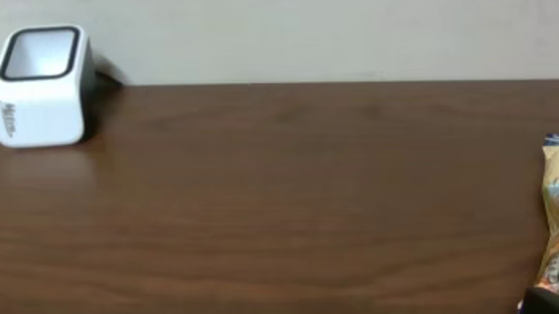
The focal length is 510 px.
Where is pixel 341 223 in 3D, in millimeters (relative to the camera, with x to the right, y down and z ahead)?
(46, 50, 388)

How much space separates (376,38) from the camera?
58.3 cm

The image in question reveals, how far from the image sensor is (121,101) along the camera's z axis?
1.884 ft

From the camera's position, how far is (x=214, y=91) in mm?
595

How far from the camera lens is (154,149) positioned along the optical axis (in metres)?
0.48

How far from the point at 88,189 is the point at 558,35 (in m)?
0.52

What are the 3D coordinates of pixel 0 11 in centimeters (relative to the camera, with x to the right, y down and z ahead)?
(-31.7, -16.5, 55.6)

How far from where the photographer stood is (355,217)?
0.39 m

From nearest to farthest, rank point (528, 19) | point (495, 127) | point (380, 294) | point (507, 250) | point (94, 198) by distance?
point (380, 294)
point (507, 250)
point (94, 198)
point (495, 127)
point (528, 19)

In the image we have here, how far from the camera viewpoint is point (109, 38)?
576 millimetres

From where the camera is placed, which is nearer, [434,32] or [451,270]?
[451,270]

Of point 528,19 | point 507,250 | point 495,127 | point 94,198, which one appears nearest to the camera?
point 507,250

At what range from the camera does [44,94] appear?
451 mm

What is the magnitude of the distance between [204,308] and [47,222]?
0.16 m

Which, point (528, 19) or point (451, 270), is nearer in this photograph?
point (451, 270)

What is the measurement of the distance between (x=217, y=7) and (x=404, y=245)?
0.34m

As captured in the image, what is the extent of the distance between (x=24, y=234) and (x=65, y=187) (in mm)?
64

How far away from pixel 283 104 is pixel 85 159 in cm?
21.9

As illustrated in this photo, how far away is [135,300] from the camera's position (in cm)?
32.0

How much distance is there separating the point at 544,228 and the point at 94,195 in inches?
13.79

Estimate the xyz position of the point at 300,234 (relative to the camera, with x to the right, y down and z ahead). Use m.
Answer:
(0.015, 0.057, 0.377)

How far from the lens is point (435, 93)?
1.943 feet

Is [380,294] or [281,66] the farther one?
[281,66]
